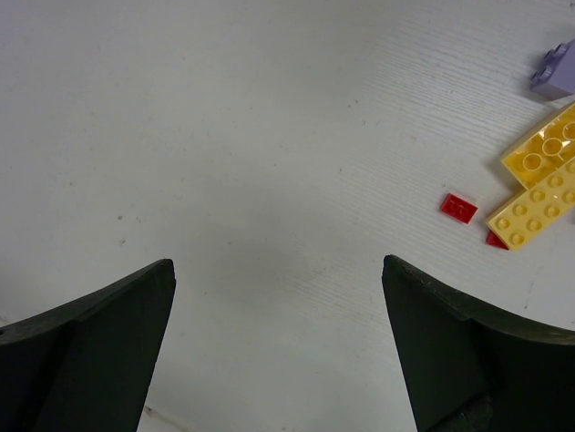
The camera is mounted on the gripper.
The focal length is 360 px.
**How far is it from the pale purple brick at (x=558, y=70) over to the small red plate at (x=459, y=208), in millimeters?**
113

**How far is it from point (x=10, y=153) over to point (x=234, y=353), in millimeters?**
342

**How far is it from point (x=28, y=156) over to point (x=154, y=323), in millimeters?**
386

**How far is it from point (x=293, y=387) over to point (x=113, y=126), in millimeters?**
328

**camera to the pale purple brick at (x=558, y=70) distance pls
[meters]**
0.238

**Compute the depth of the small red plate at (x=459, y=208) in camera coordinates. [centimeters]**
29.1

